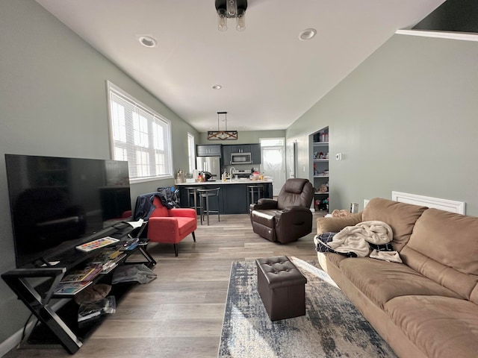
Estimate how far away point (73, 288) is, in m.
1.444
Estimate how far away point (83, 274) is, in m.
1.583
